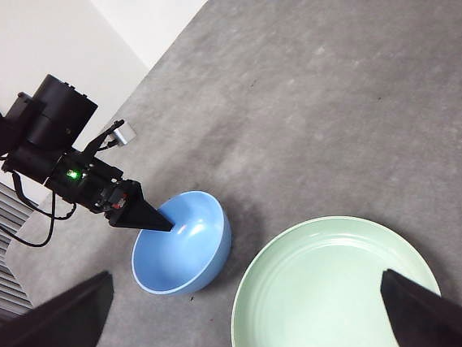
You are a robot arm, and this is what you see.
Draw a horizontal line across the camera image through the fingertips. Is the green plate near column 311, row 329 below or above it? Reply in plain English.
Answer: In the camera image, the green plate near column 311, row 329 is below the fingertips.
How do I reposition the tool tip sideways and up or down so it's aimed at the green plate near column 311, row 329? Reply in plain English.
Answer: The planar move that aligns the end effector with the green plate is 6 centimetres right and 18 centimetres down.
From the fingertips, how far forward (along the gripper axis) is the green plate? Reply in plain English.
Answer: Moving straight along its axis, the tool tip reaches the level of the green plate after 18 centimetres.
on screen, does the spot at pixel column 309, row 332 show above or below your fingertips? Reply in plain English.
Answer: The spot at pixel column 309, row 332 appears below the fingertips in the photo.
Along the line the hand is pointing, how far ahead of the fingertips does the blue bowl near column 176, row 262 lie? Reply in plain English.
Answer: Only counting the approach direction, the blue bowl is forward of the fingertip plane by 31 centimetres.
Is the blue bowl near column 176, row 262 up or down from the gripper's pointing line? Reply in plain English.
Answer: In the tool frame, the vertical direction toward the blue bowl near column 176, row 262 is down.
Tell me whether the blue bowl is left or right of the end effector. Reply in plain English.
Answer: The side of the gripper that the blue bowl is on is the left.
